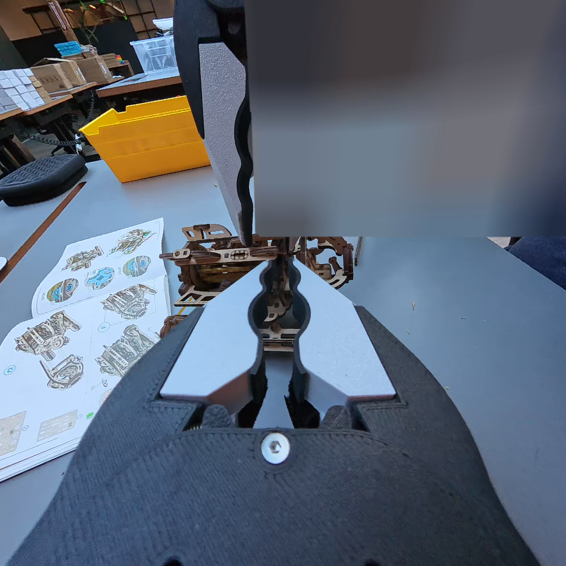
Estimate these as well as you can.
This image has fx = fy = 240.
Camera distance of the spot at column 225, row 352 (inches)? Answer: 3.0 inches.
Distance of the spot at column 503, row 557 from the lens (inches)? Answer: 1.6 inches.
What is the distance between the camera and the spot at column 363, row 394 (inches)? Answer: 2.5 inches.
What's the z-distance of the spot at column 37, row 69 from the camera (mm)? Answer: 2944 millimetres.
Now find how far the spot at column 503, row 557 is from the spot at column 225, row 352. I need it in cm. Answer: 7.1 centimetres.
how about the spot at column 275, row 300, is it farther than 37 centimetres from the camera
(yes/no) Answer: No.
